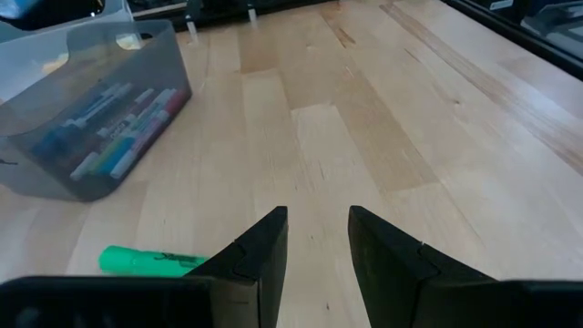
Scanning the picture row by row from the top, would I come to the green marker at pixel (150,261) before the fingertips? no
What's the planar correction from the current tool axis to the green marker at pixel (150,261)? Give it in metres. 0.10 metres to the left and 0.06 metres down
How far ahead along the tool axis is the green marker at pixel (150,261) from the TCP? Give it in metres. 0.06 metres
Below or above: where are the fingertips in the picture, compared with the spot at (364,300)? above
